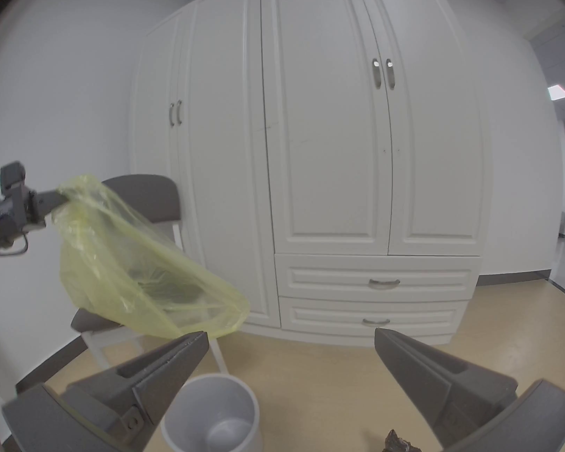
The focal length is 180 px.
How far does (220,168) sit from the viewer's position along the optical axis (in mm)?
649

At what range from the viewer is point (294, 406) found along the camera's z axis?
42.9 centimetres

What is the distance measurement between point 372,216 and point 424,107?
1.312 ft

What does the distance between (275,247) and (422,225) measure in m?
0.516

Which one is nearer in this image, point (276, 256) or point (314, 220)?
point (314, 220)

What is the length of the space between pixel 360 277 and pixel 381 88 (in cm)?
63.3

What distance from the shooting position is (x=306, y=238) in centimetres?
61.7

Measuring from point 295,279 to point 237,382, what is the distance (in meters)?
0.398

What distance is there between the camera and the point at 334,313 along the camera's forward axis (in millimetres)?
646

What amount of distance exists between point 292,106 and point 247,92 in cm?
18.1

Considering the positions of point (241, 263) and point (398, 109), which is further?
point (241, 263)

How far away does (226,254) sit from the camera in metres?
0.722

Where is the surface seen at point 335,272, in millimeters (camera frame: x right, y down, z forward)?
(189, 163, 607)

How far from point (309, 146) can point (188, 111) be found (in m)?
0.532

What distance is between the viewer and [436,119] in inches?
16.47

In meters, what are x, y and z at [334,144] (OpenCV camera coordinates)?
(0.161, -0.255, 0.531)

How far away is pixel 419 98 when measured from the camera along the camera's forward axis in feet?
1.381

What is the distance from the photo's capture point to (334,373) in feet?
1.783

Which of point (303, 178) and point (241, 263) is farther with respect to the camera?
point (241, 263)

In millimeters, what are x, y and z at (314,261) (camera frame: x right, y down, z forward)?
(112, 125, 621)

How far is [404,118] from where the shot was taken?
1.486ft
